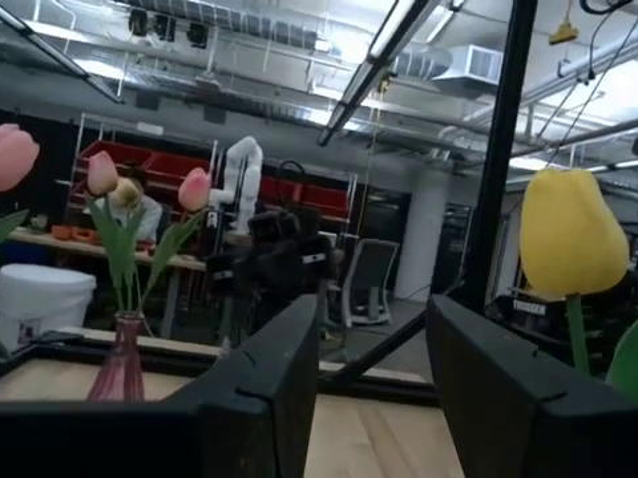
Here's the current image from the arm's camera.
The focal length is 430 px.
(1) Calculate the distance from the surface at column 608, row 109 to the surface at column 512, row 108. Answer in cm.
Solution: 430.0 centimeters
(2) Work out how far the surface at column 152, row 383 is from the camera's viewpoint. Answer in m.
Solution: 0.678 meters
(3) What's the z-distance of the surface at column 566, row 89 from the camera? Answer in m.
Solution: 3.745 meters
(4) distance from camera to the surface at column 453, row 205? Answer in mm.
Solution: 5348 millimeters
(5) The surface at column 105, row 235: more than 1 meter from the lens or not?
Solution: no
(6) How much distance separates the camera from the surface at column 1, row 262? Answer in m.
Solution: 2.767 meters
